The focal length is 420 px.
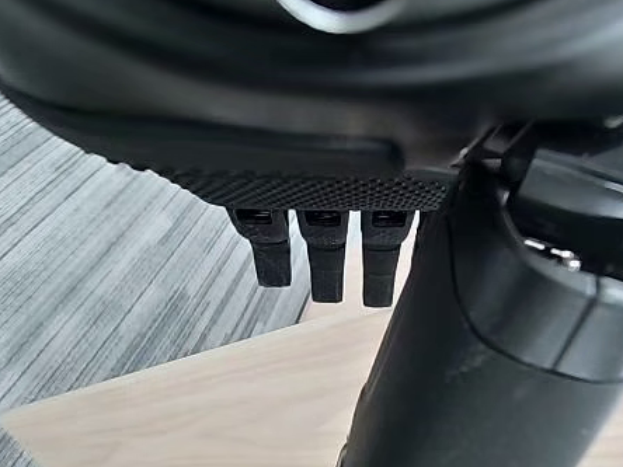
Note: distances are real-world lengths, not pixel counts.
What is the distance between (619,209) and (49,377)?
79.3cm

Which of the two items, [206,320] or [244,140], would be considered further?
[206,320]

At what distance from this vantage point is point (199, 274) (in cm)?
94.1

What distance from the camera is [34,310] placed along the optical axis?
70.1 cm

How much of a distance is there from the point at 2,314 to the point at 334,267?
2.225 feet

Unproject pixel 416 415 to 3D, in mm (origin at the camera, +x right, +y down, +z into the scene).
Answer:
(15, 27, 58)

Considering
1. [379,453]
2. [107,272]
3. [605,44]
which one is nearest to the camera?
[605,44]

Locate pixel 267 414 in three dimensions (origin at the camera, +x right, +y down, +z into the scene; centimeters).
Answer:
(-3.5, 14.1, 32.3)

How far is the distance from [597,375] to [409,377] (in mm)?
25

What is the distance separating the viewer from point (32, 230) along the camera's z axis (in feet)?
2.439

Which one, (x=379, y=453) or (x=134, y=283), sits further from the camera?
(x=134, y=283)

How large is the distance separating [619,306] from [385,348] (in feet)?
0.113

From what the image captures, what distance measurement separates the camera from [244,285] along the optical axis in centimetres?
100.0

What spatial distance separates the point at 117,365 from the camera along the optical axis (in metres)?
0.750

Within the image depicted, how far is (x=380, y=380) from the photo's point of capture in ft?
0.217

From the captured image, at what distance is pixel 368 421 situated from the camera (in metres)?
0.068

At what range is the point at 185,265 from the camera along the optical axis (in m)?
0.919

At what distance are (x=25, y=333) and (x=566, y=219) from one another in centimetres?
79.0

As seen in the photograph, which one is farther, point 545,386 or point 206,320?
point 206,320

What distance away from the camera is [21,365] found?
65.9cm

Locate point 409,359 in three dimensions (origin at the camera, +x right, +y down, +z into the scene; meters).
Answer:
(0.014, 0.019, 0.060)

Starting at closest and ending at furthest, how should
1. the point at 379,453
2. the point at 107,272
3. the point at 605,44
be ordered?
1. the point at 605,44
2. the point at 379,453
3. the point at 107,272
